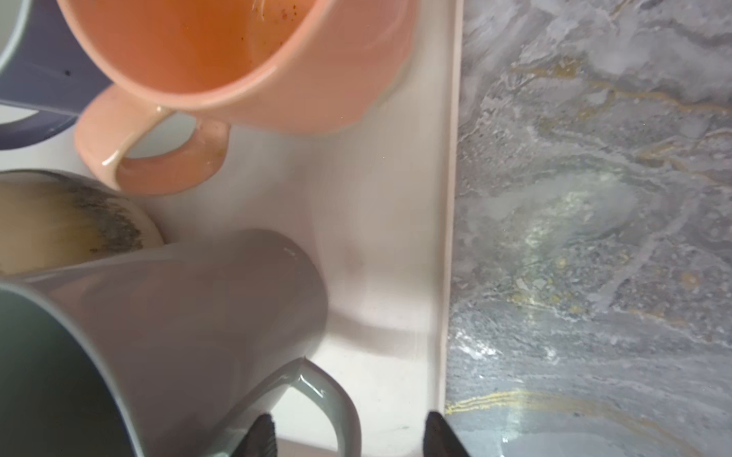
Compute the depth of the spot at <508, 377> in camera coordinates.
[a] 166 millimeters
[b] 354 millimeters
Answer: [a] 166 millimeters
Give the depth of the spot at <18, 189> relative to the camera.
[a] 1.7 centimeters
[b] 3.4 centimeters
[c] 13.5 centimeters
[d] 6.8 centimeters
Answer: [c] 13.5 centimeters
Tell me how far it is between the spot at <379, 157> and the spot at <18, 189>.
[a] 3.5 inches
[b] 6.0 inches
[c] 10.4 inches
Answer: [b] 6.0 inches
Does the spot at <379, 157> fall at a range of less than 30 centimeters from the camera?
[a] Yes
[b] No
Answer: [a] Yes
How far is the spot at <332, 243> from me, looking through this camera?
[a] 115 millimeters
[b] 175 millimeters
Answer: [b] 175 millimeters
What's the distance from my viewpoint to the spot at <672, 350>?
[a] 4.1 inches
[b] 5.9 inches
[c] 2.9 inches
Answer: [b] 5.9 inches
